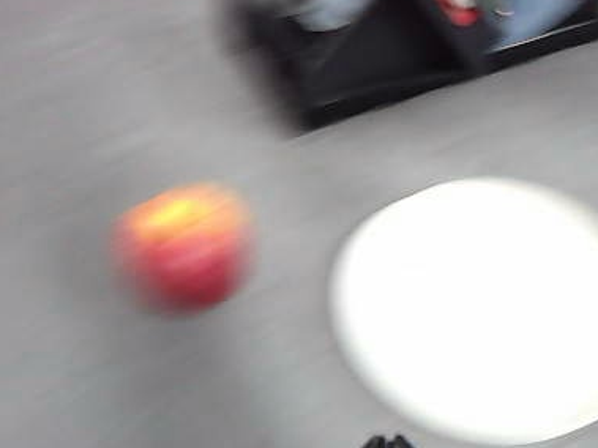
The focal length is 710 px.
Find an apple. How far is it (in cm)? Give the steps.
Position in the image: (183, 243)
Edge pixels: (182, 188), (182, 309)
Apparent span = 309 - 188 = 121 px
Real span ~ 7.6 cm
Depth = focal length * real span / apparent span = 710 * 7.6 / 121 = 44.6 cm
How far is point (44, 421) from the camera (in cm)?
42.6
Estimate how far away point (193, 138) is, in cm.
55.4
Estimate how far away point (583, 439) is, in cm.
45.7
